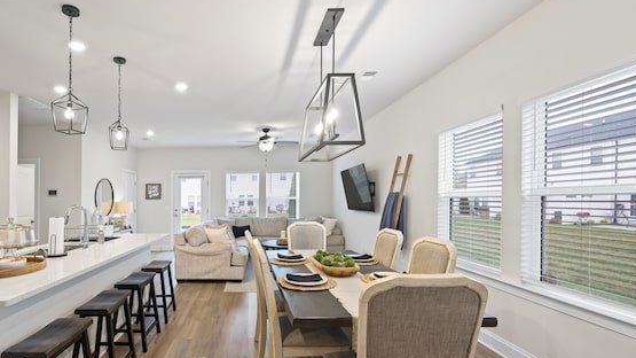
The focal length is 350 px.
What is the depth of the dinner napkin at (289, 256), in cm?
321.9
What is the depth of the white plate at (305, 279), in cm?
220.1
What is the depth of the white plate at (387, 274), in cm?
237.8
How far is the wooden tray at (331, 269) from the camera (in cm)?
250.4
